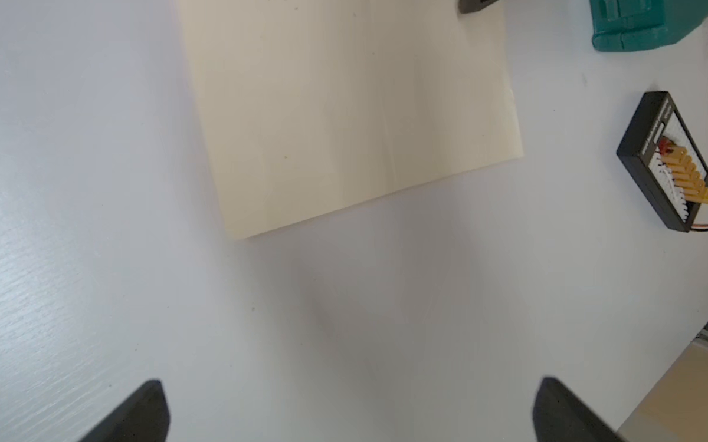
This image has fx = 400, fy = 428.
In this image, the surface at 554,147 is behind the surface at 89,271 by roughly 154mm.
The real-world distance between the surface at 25,342 and the surface at 150,369 is approximately 56mm.
From the lens, the surface at 534,247 is about 351mm away.
